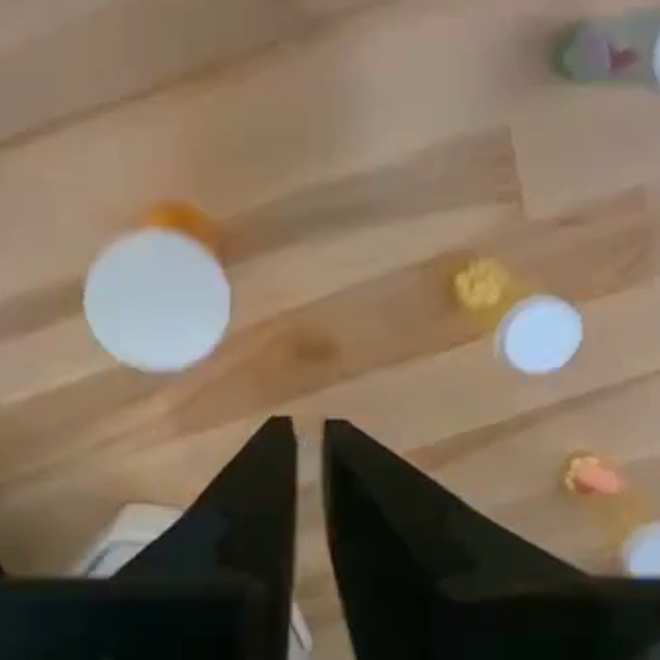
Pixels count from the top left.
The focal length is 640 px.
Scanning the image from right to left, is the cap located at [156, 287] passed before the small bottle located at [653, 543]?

No.

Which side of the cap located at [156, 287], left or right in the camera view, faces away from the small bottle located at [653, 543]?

Left.

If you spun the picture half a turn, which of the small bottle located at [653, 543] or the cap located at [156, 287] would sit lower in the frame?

The cap.

